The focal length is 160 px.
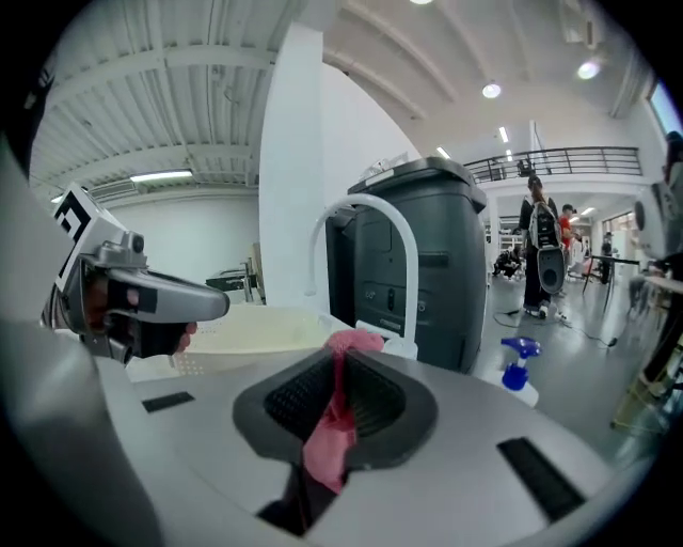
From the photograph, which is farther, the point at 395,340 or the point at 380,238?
the point at 380,238

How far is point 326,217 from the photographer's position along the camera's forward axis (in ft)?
0.909

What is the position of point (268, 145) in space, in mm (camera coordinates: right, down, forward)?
(-338, -565, 586)

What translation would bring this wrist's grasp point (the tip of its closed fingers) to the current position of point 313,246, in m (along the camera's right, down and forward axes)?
(-0.051, -0.100, 0.203)

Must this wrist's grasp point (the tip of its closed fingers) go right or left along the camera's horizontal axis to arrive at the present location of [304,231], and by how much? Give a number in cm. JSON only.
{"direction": "left", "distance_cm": 14.2}

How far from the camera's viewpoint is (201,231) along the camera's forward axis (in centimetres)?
286.1

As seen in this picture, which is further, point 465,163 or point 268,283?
point 465,163

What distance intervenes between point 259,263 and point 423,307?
1476 millimetres

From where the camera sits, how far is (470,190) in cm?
41.4

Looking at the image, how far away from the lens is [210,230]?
2976 mm

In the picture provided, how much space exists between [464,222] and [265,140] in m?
0.899

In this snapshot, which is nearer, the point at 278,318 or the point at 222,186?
the point at 278,318

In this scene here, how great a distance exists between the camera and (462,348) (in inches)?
17.35

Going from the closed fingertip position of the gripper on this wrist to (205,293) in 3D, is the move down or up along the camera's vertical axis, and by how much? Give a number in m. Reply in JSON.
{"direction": "up", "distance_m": 0.034}

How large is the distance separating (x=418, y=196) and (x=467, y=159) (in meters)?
5.645

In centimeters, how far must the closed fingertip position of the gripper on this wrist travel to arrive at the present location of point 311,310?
42.7

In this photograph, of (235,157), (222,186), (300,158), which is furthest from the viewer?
(222,186)

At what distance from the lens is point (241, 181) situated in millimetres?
3104

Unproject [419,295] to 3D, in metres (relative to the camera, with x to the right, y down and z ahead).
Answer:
(0.264, 0.086, 0.516)

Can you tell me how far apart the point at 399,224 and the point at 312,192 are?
0.516 m

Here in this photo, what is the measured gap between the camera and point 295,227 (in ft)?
1.948

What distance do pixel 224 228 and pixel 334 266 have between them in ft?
11.519

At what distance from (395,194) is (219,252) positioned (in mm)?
3939

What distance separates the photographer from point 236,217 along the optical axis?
3263mm

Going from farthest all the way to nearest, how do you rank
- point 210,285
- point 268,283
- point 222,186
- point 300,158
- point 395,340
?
1. point 222,186
2. point 210,285
3. point 268,283
4. point 300,158
5. point 395,340

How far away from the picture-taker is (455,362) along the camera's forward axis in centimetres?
44.7

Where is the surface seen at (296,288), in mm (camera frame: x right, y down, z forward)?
(-186, 75, 625)
